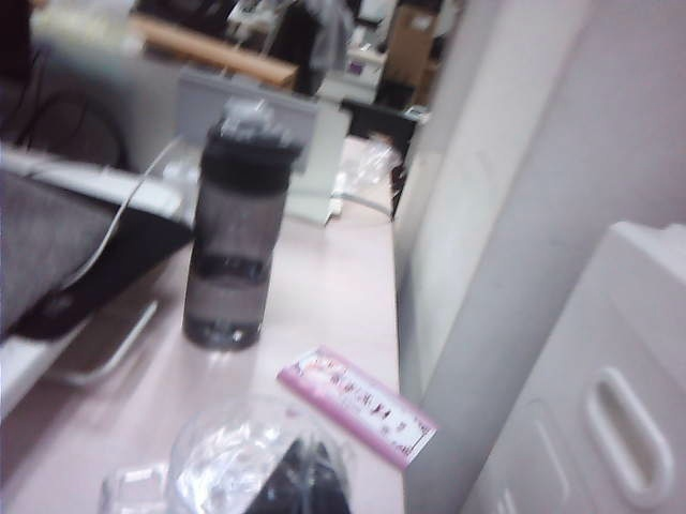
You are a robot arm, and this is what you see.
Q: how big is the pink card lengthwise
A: 12.4 cm
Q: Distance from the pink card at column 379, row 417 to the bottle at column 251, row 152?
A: 22.4 cm
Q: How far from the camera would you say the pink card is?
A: 38.4 cm
